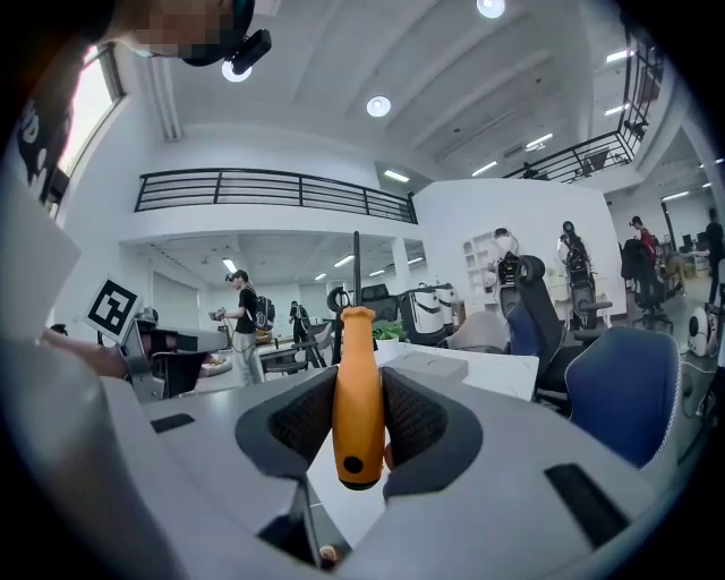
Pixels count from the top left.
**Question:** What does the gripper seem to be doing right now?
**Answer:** Holding a tool upright

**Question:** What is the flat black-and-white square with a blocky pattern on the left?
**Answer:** It is a printed fiducial marker, the kind cameras use for tracking.

**Question:** What depth would a depth sensor at the camera report for the surface at x=315, y=172? (in metres)
**Answer:** 3.18m

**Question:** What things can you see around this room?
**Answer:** There are chairs, tables, a green plant, people, ceiling lights, railed balconies and a screwdriver held in a gripper.

**Question:** distance the black-railed balcony at pixel x=272, y=187 and the surface at x=491, y=168
(in metres)
**Answer:** 7.46m

